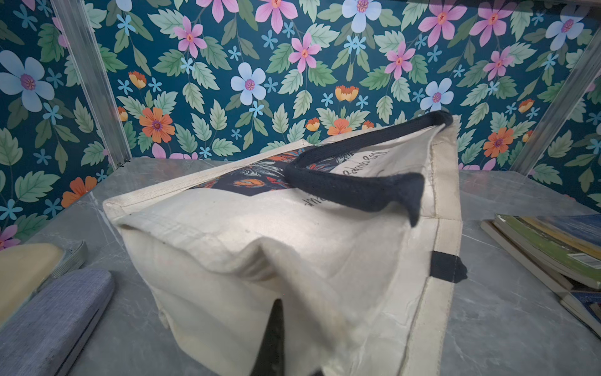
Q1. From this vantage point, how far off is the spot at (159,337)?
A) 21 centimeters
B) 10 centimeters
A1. A

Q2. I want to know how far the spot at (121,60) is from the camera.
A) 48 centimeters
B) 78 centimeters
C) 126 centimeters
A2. A

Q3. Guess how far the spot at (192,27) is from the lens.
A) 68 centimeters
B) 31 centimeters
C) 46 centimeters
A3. C

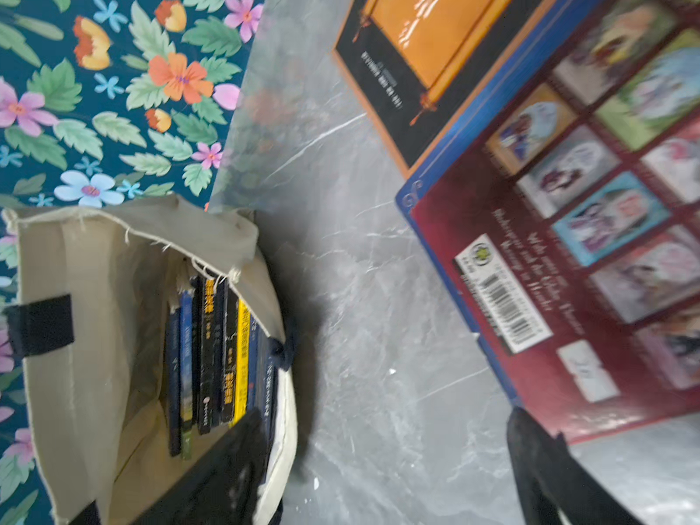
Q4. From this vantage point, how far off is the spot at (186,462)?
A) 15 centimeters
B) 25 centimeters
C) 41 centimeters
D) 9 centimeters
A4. C

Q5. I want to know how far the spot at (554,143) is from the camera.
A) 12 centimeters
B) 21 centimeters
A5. A

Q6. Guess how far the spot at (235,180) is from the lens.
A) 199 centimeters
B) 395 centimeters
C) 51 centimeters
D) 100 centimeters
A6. C

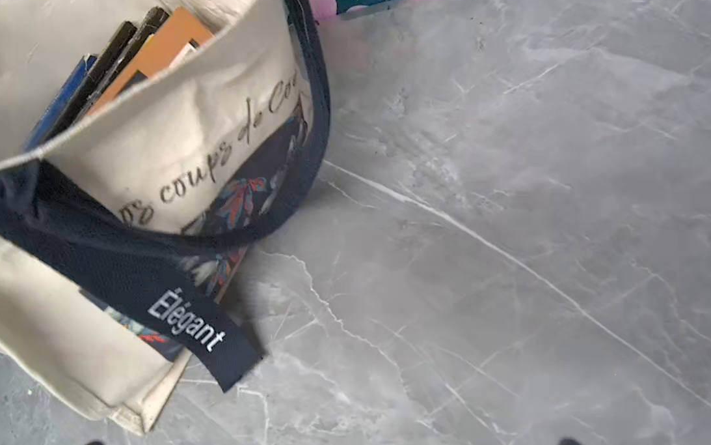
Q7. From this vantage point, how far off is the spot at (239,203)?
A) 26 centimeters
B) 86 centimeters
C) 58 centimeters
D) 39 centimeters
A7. A

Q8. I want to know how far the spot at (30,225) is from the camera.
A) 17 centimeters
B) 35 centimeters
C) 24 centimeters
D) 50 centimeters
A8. A

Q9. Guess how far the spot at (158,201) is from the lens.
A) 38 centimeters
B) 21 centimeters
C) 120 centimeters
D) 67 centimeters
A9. B

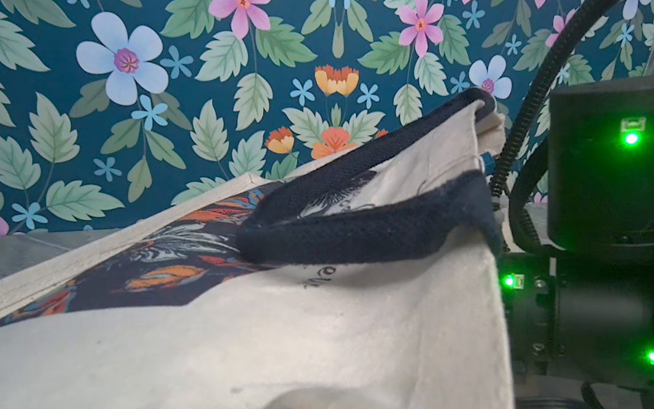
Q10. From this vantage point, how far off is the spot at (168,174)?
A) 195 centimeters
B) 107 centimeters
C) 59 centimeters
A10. C

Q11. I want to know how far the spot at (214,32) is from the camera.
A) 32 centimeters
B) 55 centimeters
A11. B

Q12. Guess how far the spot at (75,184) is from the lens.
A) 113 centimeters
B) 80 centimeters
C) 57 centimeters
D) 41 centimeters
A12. C

